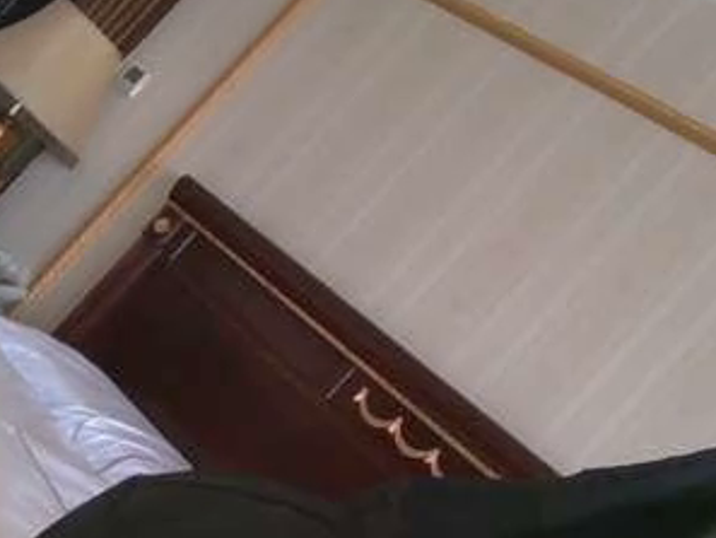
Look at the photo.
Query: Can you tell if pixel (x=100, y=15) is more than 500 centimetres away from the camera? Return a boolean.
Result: false
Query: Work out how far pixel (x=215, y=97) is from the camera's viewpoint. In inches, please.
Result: 107 inches
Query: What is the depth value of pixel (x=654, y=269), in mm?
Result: 2076 millimetres
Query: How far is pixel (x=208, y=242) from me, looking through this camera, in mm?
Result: 2425 millimetres
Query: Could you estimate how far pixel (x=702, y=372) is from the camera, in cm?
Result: 194 centimetres
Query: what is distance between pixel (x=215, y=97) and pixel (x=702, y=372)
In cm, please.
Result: 150 centimetres
